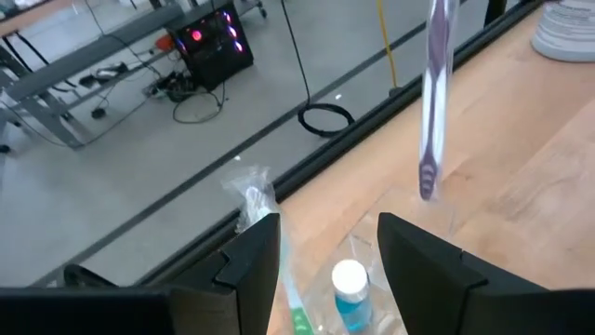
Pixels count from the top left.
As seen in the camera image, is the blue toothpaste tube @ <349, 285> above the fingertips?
No.
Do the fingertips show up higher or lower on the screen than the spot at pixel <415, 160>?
Lower.
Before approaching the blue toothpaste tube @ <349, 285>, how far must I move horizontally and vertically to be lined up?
2.0cm right, 7.5cm down.
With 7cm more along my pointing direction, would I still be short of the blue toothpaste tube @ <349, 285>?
No.
